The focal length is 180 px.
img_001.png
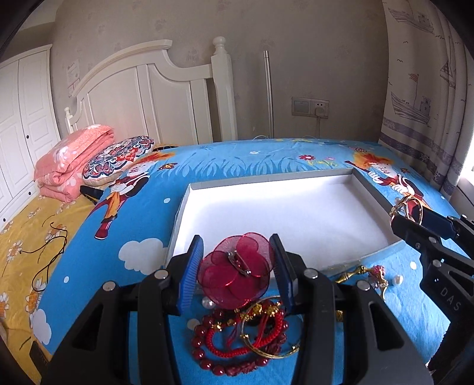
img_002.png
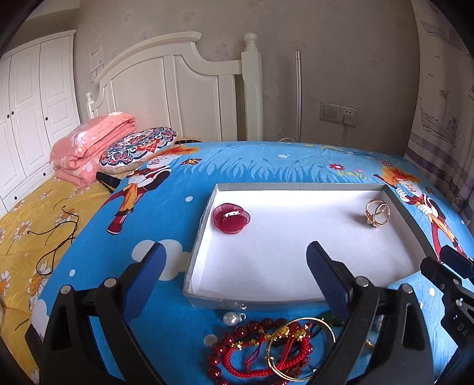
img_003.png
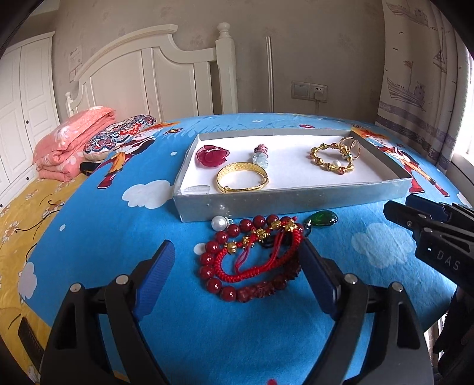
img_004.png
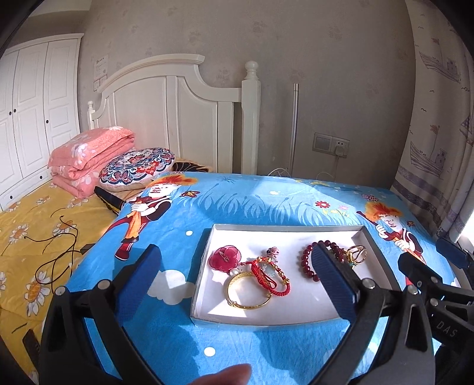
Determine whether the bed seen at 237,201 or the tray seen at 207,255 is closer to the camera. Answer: the tray
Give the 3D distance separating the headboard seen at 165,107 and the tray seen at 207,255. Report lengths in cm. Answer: approx. 93.4 cm
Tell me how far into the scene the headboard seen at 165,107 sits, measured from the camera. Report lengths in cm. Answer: approx. 89.2 cm
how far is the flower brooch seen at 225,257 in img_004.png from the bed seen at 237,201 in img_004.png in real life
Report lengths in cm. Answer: approx. 19.0 cm
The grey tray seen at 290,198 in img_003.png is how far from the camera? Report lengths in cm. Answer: approx. 15.8 cm
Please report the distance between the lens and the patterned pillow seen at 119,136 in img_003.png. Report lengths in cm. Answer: approx. 56.8 cm
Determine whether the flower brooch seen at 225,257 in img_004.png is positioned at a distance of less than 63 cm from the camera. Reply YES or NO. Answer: YES
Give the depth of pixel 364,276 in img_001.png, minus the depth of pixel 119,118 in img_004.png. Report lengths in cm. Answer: -90.2 cm
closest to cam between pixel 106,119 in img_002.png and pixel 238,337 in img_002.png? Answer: pixel 238,337 in img_002.png
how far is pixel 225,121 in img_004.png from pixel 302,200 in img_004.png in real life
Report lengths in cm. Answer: approx. 58.0 cm
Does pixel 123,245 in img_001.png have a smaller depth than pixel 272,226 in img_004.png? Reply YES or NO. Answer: YES
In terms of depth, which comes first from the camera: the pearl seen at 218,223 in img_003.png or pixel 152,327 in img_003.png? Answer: pixel 152,327 in img_003.png
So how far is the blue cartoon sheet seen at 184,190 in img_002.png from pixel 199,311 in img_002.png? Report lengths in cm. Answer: approx. 21.4 cm
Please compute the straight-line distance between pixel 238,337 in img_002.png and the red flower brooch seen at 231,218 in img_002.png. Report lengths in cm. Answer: approx. 13.3 cm
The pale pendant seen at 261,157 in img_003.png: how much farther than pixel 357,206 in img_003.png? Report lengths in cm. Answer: approx. 7.0 cm
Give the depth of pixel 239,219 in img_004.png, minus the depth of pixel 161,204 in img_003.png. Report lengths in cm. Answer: 17.4 cm
